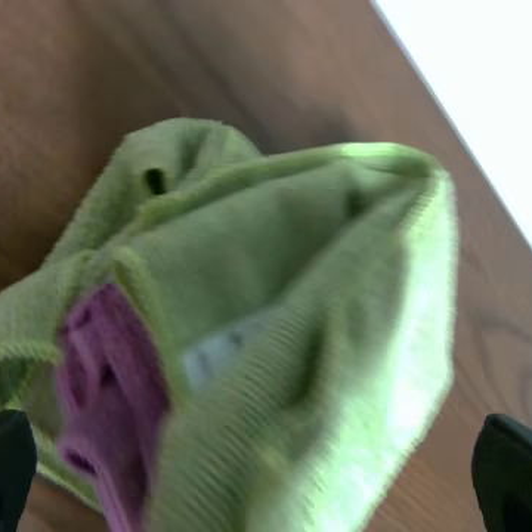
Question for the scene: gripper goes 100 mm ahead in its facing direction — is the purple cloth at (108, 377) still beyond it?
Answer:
no
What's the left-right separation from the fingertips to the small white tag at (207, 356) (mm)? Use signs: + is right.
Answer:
-11
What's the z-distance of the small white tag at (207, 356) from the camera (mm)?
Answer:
133
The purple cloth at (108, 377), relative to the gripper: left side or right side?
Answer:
left
